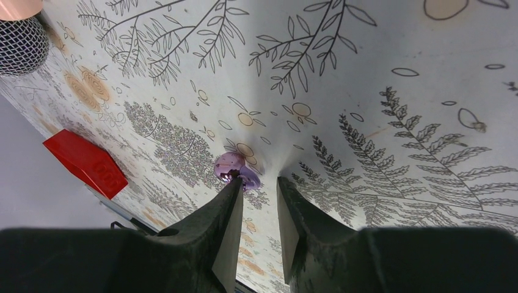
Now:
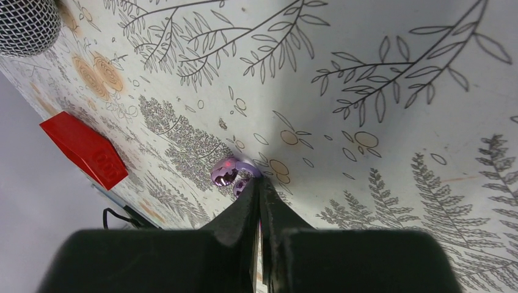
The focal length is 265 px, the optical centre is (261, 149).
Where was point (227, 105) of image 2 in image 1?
[193, 98]
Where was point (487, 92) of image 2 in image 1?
[369, 51]
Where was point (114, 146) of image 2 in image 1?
[112, 156]
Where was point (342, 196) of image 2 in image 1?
[299, 168]
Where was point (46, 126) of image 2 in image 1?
[48, 144]
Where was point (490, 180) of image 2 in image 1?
[398, 129]
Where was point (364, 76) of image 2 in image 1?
[284, 53]
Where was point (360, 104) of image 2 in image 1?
[288, 78]
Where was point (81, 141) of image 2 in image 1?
[81, 154]
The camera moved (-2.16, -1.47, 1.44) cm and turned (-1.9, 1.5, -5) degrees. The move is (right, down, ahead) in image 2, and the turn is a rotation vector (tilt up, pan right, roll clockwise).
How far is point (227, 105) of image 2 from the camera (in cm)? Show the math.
Match in image 1: (193, 98)
Lens distortion: small
With the camera's turn undone = (193, 98) rotated by (1.9, -1.5, 5) degrees = (190, 82)
Parallax in x = 190 - 227 = -37 px
Pixels from centre = 190 - 261 = -71 px
Depth = (focal length * move right - pixels from centre * move ahead) / parallax = (265 * (-2.16) - (-71) * 1.44) / (-37) = (-572.4 - (-102.24)) / (-37) = -470.16 / (-37) = 12.7 cm
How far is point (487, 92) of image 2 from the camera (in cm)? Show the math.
Match in image 1: (369, 51)
Lens distortion: small
With the camera's turn undone = (369, 51) rotated by (1.9, -1.5, 5) degrees = (371, 52)
Parallax in x = 371 - 487 = -116 px
Pixels from centre = 371 - 261 = 110 px
Depth = (focal length * move right - pixels from centre * move ahead) / parallax = (265 * (-2.16) - 110 * 1.44) / (-116) = (-572.4 - 158.4) / (-116) = -730.8 / (-116) = 6.3 cm
